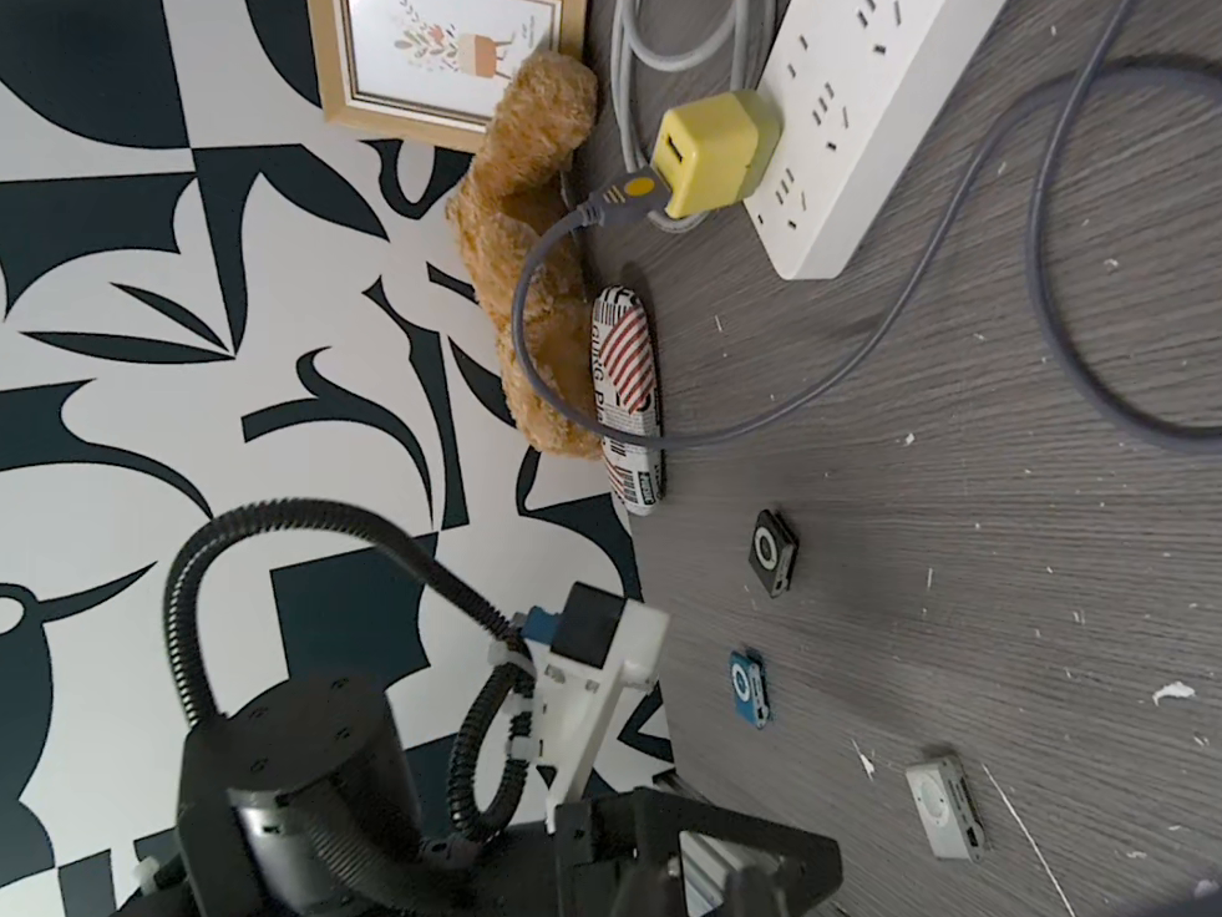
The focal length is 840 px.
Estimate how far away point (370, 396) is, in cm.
71.5
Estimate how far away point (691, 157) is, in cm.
33.3
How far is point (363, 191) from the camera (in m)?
0.724
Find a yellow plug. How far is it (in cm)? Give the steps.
Position in the image: (718, 133)
Edges: (654, 169), (777, 134)
Size in pixels = √((777 − 654)² + (169 − 134)²) = 128 px
Actual size ≈ 5.3 cm
Depth = focal length × actual size / size in pixels = 840 × 5.3 / 128 = 34.8 cm
